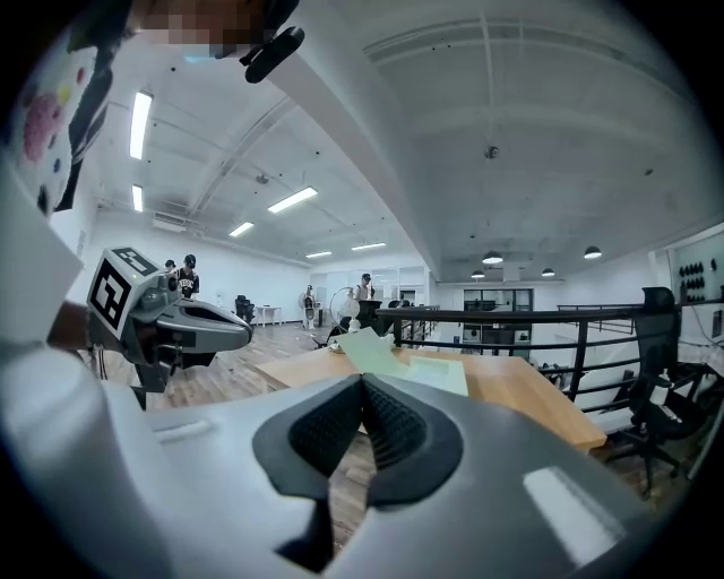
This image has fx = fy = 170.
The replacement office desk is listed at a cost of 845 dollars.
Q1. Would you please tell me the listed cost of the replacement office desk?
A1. The replacement office desk is listed at 845 dollars.

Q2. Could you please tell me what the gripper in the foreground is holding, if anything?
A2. Nothing; its jaws look empty.

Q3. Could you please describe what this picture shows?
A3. A wide-angle view from a gripper shows a bright, white-walled room with a wooden table, pale green sheet-like items on it, a black railing, an office chair, another gripper device and several people.

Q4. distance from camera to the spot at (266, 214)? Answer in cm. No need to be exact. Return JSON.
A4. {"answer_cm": 454}

